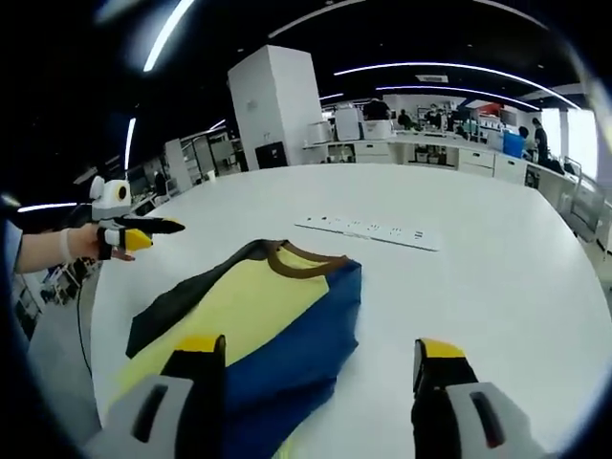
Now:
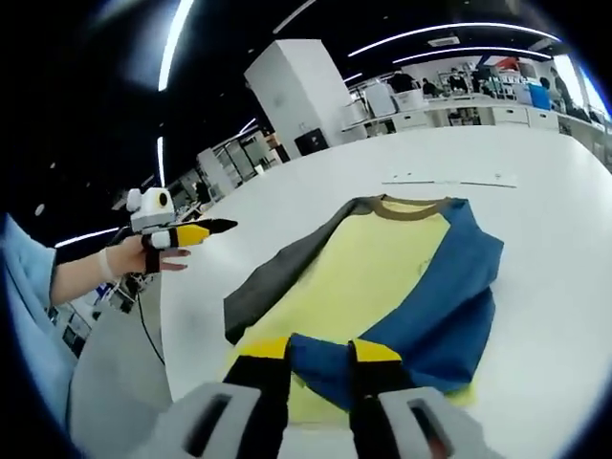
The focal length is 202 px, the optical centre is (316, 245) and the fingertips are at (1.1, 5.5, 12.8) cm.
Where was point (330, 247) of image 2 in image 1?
[212, 292]
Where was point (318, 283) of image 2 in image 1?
[191, 327]
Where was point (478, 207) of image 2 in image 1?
[374, 270]
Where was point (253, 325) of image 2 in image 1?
[140, 351]
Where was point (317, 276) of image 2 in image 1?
[193, 319]
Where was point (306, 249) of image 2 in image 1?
[197, 287]
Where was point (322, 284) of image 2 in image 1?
[193, 328]
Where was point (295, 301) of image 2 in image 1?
[171, 339]
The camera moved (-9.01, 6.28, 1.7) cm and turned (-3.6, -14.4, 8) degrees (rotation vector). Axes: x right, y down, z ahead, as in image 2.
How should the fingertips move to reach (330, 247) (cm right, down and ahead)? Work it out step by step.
In image 1: (212, 292)
Lens distortion: too large to triangulate
Depth by eye ≈ 27.5 cm
Right of the camera = (x − centre x) × depth ÷ focal length = (330 − 316) × 27.5 ÷ 202 = 1.9 cm
Down from the camera = (y − centre y) × depth ÷ focal length = (247 − 245) × 27.5 ÷ 202 = 0.3 cm
Offset = (right, down, depth) − fingertips = (1.9, 0.3, 27.5) − (1.1, 5.5, 12.8) = (0.8, -5.2, 14.7) cm
Between the fingers? no
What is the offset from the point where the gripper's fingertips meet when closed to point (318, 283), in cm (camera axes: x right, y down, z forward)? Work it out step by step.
In image 1: (191, 327)
Lens distortion: too large to triangulate
Depth by eye ≈ 22.3 cm
Right of the camera = (x − centre x) × depth ÷ focal length = (318 − 316) × 22.3 ÷ 202 = 0.2 cm
Down from the camera = (y − centre y) × depth ÷ focal length = (283 − 245) × 22.3 ÷ 202 = 4.2 cm
Offset = (right, down, depth) − fingertips = (0.2, 4.2, 22.3) − (1.1, 5.5, 12.8) = (-0.9, -1.3, 9.5) cm
Between the fingers? no
